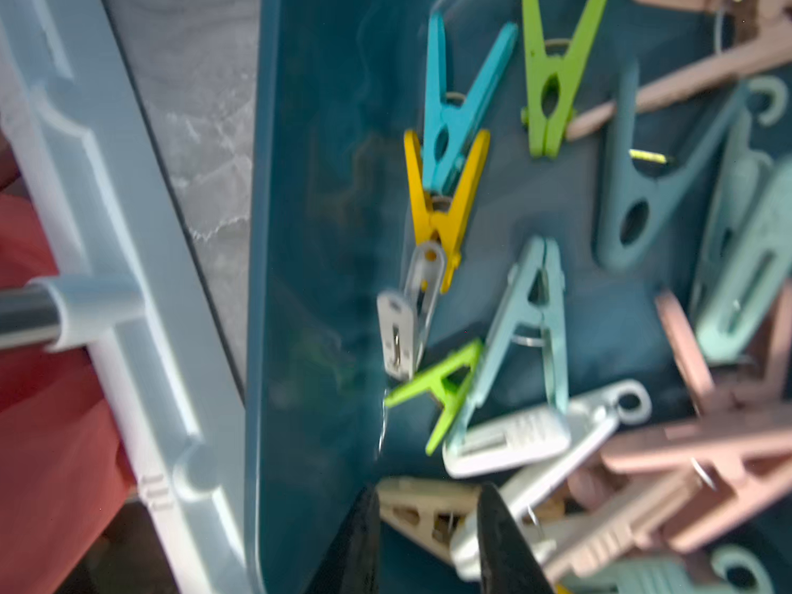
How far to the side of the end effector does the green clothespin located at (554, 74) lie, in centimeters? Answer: 3.9 cm right.
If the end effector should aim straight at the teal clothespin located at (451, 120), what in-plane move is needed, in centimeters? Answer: 0.7 cm right / 8.5 cm up.
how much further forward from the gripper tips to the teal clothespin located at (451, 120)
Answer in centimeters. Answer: 7.4 cm.
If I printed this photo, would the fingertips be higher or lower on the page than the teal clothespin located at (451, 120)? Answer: Lower.
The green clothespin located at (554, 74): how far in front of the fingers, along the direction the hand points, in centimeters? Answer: 7.0 cm.
